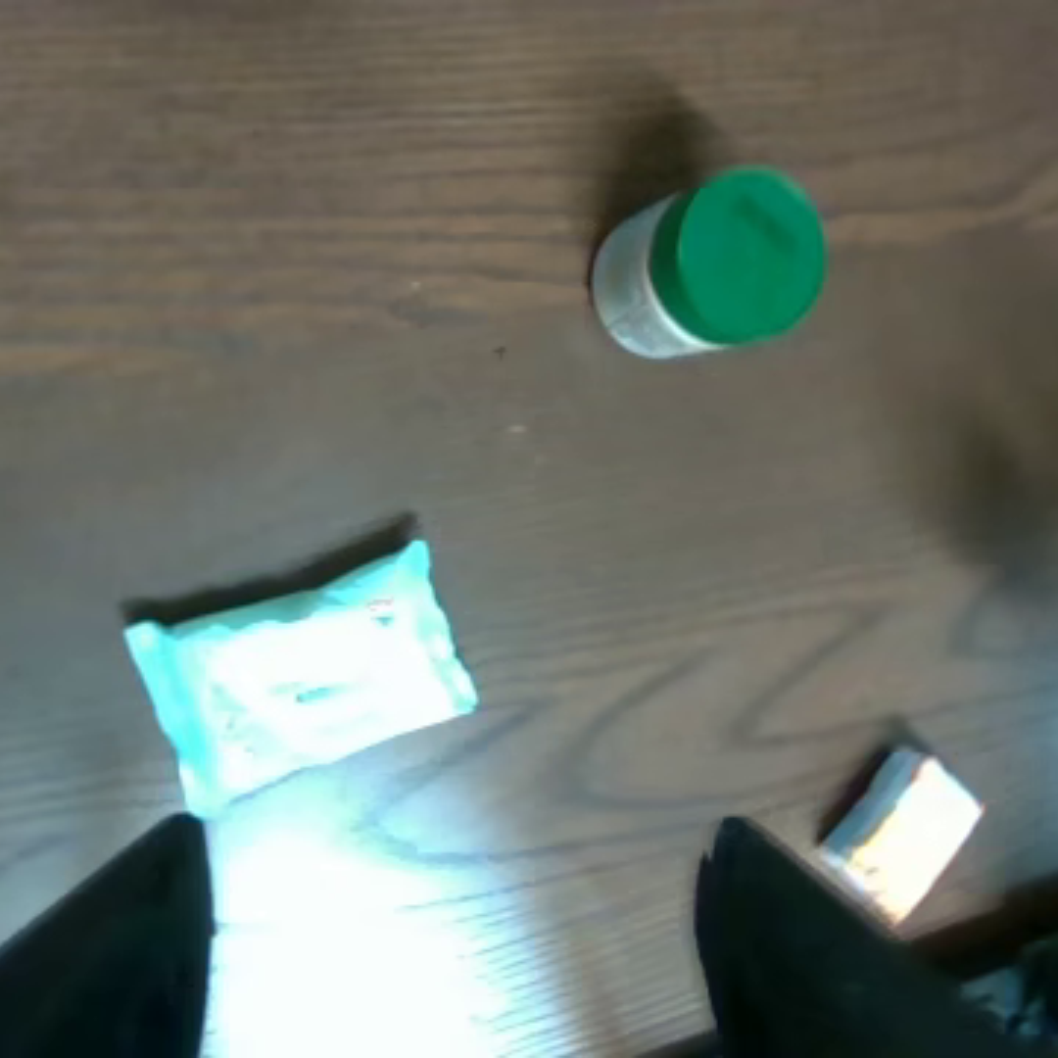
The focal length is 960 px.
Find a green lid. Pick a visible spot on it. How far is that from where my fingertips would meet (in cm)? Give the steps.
Where the fingertips would meet: pixel (438, 869), depth ≈ 9.5 cm
Green lid: pixel (739, 251), depth ≈ 36.7 cm
Forward = object depth - fingertip depth = 36.7 - 9.5 = 27.2 cm
Right of the fingertips ≈ 11.3 cm
Down from the fingertips ≈ -14.2 cm
Distance = sqrt(forward^2 + right^2 + down^2) = sqrt(27.2^2 + 11.3^2 + (-14.2)^2) = 32.7 cm
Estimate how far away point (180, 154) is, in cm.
38.7
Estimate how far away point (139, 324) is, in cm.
38.9
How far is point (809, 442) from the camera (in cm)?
47.5
